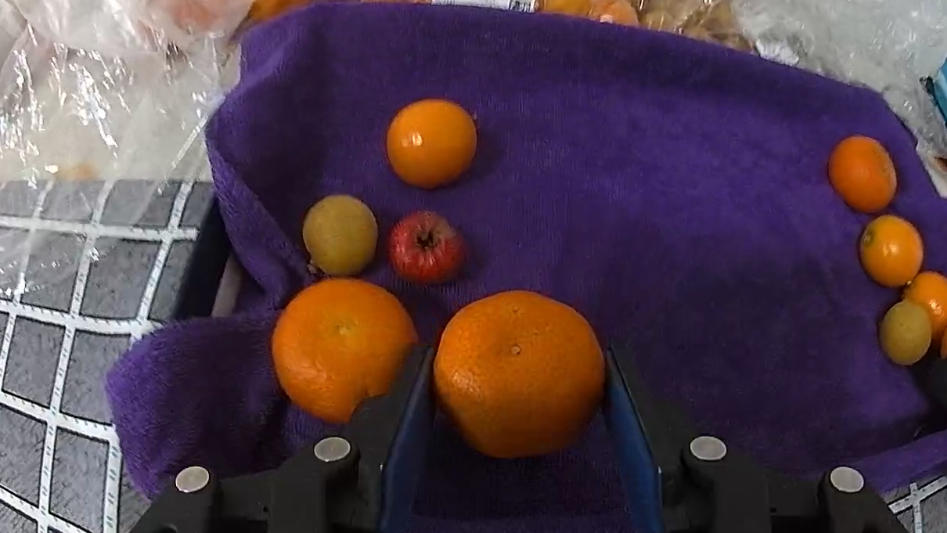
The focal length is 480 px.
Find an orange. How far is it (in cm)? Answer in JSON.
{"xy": [519, 361], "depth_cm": 10.4}
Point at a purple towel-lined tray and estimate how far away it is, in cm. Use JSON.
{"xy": [645, 181], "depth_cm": 19.6}
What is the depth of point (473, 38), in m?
0.202
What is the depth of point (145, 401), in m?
0.085
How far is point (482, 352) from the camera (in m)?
0.106
